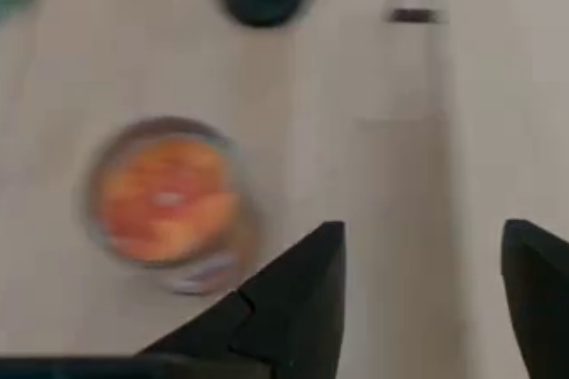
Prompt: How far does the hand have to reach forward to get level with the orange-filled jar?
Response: 15.0 centimeters

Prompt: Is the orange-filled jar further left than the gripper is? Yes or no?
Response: Yes

